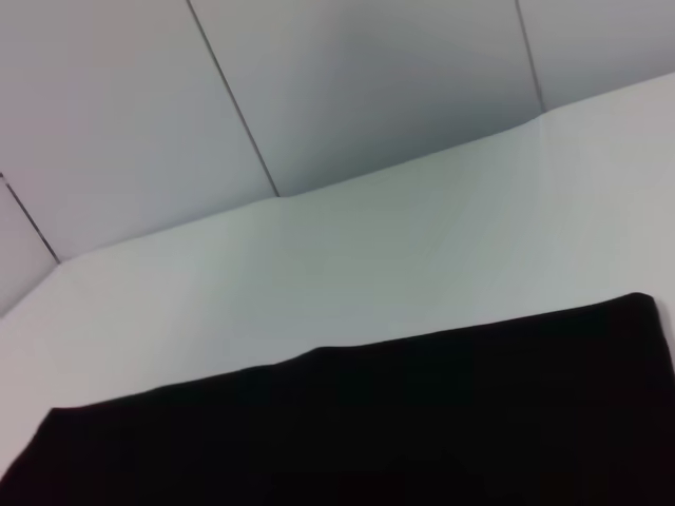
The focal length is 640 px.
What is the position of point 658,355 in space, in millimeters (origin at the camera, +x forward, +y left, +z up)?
(383, -187, -60)

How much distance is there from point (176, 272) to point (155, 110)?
0.247m

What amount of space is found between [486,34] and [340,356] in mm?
507

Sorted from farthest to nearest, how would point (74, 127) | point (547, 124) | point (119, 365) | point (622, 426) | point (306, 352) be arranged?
point (74, 127) > point (547, 124) > point (119, 365) > point (306, 352) > point (622, 426)

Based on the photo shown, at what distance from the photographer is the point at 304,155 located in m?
0.917

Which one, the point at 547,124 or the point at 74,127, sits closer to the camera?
the point at 547,124

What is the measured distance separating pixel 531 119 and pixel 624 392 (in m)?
0.570

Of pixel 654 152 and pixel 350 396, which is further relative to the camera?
pixel 654 152

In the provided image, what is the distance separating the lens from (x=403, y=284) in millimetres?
576

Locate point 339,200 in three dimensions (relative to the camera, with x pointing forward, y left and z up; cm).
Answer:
(83.7, 0.6, 7.2)

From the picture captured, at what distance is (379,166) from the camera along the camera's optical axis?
909 mm

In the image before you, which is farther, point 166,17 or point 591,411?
point 166,17

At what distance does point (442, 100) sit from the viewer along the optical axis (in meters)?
0.860

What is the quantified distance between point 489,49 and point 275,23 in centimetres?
27.7

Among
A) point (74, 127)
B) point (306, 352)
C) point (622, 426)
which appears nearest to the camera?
point (622, 426)

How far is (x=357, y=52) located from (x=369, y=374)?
1.669 feet

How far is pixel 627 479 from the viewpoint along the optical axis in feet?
1.047

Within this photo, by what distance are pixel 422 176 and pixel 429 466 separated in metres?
0.478

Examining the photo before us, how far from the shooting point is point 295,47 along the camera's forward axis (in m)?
0.843

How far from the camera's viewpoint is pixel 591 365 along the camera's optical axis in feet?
1.303

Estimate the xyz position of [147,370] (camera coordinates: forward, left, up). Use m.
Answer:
(0.618, 0.189, -0.111)

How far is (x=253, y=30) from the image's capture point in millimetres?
837

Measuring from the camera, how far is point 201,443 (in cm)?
47.9
